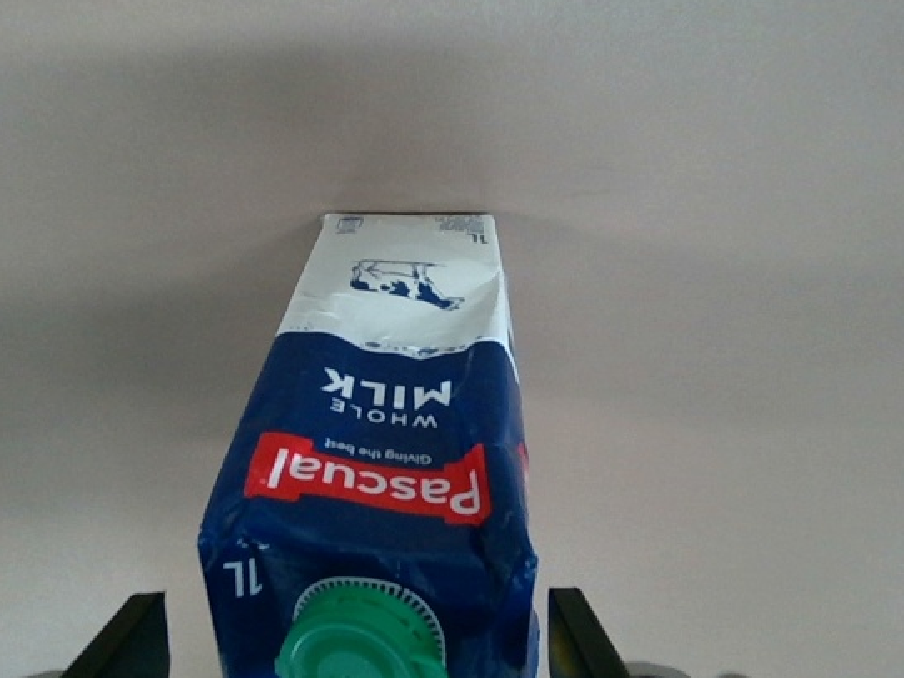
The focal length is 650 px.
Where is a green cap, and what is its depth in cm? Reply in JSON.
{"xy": [361, 658], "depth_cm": 12.0}
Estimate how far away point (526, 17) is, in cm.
24.6
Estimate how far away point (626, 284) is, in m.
0.297
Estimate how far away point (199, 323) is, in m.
0.315
